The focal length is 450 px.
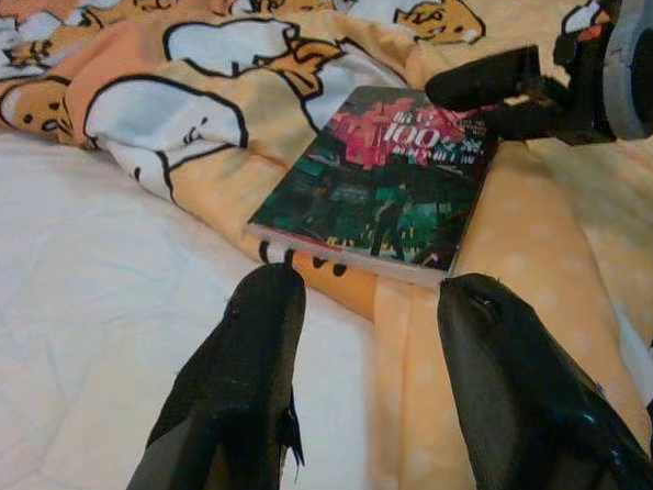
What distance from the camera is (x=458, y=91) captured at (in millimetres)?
285

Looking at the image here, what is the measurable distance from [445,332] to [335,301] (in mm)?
196

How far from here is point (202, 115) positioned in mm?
364

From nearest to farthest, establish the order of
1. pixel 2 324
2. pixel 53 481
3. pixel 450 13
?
pixel 53 481
pixel 2 324
pixel 450 13

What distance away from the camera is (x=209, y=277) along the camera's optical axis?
0.317 meters

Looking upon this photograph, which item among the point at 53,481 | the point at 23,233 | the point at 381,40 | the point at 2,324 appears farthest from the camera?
the point at 381,40

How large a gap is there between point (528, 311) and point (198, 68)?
14.74 inches

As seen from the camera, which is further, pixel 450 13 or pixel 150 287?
pixel 450 13

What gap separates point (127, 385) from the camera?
10.56 inches

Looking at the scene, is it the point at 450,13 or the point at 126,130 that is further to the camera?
the point at 450,13

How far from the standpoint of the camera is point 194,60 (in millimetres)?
393

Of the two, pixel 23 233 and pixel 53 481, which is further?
pixel 23 233

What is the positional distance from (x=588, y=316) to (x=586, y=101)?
11.8cm

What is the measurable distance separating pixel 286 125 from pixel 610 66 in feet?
0.763

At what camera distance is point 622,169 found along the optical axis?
35.3cm

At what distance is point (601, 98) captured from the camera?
23.7 centimetres

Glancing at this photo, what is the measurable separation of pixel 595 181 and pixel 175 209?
1.090ft

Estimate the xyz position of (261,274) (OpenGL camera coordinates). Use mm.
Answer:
(-13, -6, -93)

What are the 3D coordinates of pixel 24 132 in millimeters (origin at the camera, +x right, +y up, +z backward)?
(-309, 115, -461)

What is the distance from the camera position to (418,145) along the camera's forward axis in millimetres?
344

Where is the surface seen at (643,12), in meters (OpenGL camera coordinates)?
(0.161, 0.118, -0.229)

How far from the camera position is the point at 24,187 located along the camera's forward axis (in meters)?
0.403

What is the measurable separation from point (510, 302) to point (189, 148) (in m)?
0.319
